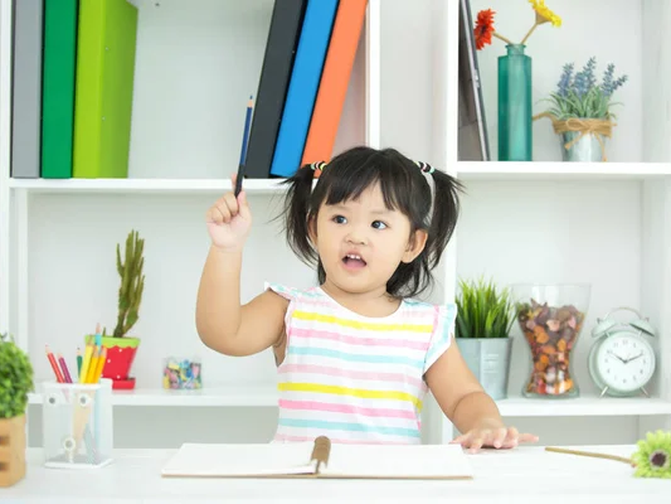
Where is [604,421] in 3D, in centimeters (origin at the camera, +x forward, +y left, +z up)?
(217, -61, -38)

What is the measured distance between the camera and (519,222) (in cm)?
216

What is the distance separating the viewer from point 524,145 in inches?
77.0

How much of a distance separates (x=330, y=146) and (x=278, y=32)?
0.24m

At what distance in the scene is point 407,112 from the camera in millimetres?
2121

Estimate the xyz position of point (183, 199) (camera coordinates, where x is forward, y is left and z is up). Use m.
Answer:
(2.15, 0.34, 0.12)

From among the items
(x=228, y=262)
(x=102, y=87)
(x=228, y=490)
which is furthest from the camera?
(x=102, y=87)

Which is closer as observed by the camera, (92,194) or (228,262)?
(228,262)

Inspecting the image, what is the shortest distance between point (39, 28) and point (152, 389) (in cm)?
75

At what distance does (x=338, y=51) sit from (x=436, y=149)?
0.31 metres

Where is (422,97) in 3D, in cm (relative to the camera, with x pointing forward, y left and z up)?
(212, -19, 34)

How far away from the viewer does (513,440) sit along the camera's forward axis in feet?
3.68

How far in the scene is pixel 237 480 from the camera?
2.93ft

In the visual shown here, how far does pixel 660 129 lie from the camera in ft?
6.56

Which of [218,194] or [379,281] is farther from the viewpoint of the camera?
[218,194]

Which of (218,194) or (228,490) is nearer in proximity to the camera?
(228,490)

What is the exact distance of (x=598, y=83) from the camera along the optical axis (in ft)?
7.02

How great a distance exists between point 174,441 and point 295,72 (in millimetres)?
872

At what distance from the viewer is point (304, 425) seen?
1456 millimetres

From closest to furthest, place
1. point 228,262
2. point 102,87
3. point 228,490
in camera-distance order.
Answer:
point 228,490 < point 228,262 < point 102,87

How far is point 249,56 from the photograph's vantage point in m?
2.14

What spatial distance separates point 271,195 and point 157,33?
0.45 meters

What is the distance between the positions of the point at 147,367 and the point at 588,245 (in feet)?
3.33
